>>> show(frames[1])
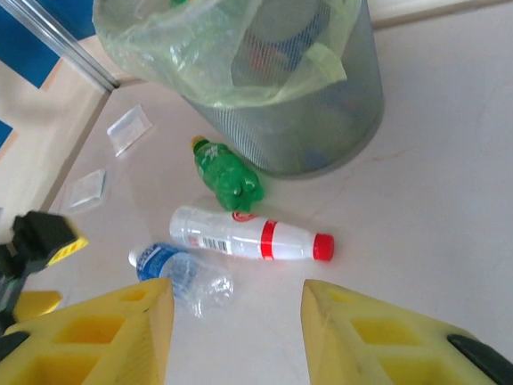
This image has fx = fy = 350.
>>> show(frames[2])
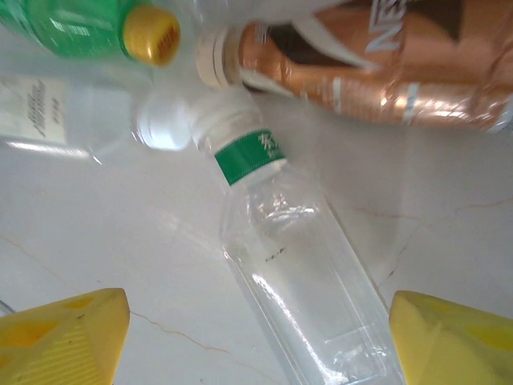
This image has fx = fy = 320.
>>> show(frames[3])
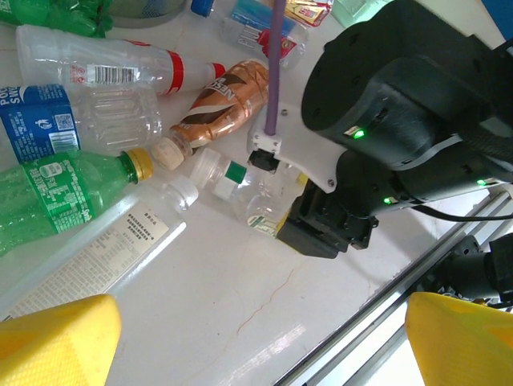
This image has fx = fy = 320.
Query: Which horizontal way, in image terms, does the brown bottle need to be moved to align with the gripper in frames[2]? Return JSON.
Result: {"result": "left"}
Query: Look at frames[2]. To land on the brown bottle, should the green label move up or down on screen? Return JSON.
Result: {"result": "up"}
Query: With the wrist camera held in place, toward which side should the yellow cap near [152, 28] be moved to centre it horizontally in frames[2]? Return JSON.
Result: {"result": "right"}
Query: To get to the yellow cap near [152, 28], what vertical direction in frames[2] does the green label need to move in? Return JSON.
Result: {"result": "up"}
